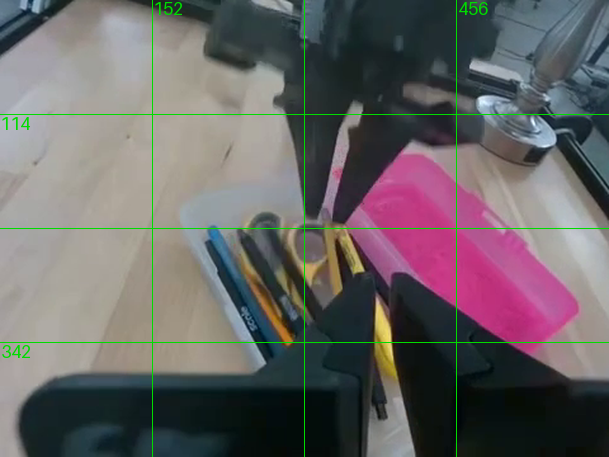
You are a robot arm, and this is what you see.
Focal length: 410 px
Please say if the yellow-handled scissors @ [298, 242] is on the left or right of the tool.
left
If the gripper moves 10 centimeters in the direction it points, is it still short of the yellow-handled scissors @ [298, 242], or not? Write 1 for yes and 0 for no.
1
